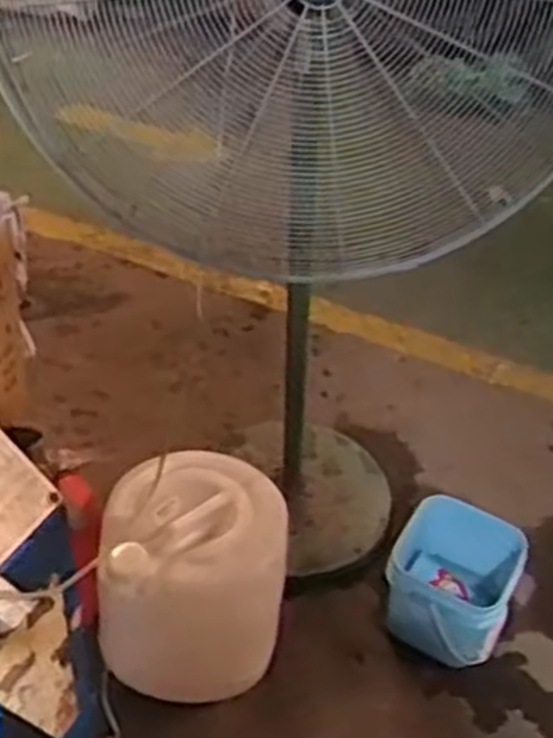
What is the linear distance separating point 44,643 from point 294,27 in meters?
0.78

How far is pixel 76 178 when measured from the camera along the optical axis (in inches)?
45.55

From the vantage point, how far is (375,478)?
2001mm

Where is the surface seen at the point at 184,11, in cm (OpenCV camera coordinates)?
(-10.4, -40.1, 103.4)

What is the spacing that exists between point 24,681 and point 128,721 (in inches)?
19.55

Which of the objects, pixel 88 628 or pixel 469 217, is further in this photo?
pixel 88 628

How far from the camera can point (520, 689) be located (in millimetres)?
1721

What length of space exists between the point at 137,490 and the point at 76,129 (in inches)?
23.45

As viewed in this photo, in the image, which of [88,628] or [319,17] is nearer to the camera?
[319,17]

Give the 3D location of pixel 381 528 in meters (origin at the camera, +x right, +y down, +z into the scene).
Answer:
(0.210, 0.317, 1.875)

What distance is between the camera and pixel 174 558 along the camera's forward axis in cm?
149.9

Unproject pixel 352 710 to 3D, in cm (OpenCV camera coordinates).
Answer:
(13.3, 59.4, 166.4)

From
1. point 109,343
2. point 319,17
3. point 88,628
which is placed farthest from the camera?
point 109,343

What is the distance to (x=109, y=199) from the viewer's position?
115.5 centimetres

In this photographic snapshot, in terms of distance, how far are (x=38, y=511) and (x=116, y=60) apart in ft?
1.74

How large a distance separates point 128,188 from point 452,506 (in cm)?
96.7

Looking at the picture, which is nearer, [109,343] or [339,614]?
[339,614]

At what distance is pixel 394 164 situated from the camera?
1.10 metres

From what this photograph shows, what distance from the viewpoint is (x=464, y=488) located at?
2558 mm

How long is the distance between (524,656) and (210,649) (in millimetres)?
617

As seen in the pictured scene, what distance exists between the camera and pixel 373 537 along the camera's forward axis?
1846 mm

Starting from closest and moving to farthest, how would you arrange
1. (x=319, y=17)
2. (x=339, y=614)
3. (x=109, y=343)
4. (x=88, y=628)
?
(x=319, y=17)
(x=88, y=628)
(x=339, y=614)
(x=109, y=343)

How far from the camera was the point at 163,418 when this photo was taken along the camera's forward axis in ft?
7.09
